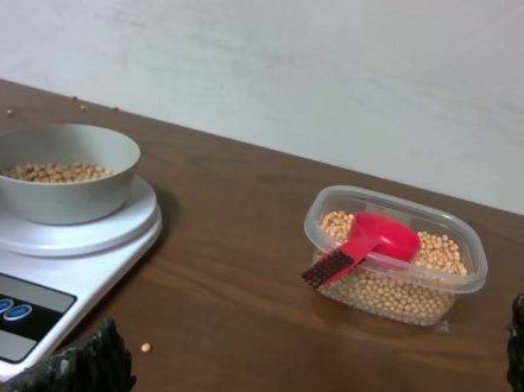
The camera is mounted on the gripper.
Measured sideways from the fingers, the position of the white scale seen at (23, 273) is 21 centimeters left.
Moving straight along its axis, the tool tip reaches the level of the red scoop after 25 centimeters.
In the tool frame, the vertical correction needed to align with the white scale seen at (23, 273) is 9 centimeters down.
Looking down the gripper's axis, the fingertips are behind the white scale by 17 centimeters.
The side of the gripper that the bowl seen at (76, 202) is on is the left.
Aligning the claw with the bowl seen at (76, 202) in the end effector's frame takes 18 centimeters left and 5 centimeters down.
